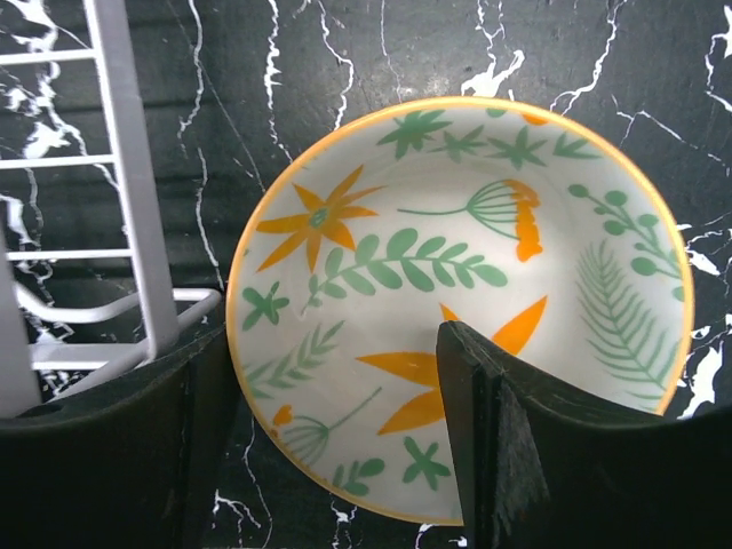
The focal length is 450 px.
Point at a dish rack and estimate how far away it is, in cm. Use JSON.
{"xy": [124, 172], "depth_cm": 10.9}
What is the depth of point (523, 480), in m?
0.08
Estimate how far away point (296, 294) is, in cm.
14.7
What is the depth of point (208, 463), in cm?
10.9
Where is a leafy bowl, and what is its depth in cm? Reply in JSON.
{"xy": [458, 229], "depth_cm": 15.3}
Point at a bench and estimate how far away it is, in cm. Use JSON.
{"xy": [378, 69], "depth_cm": 15.3}
